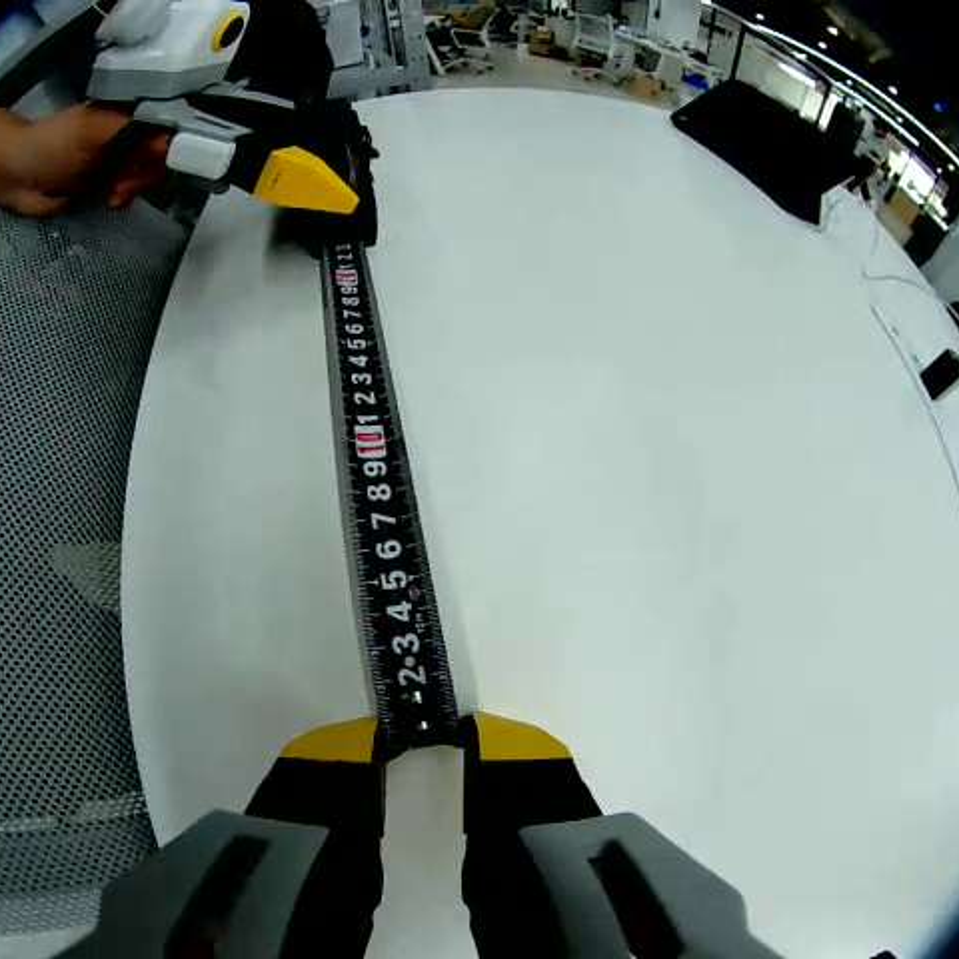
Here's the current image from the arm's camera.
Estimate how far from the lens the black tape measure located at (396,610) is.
12 centimeters
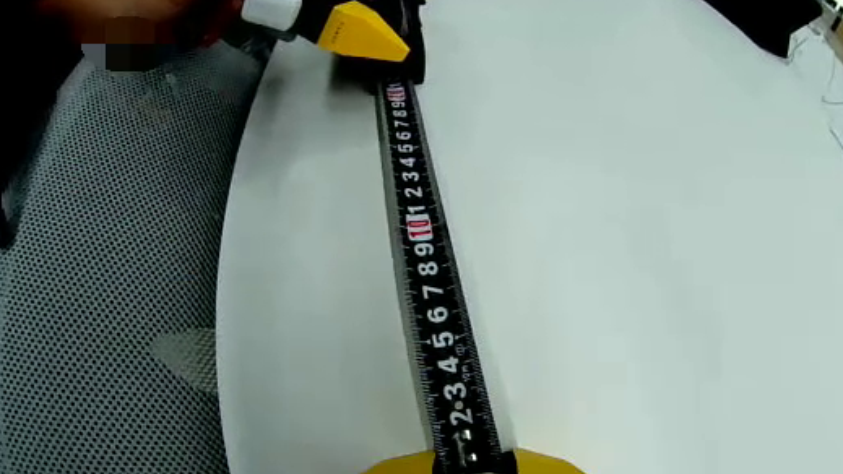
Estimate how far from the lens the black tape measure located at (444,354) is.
12 centimeters
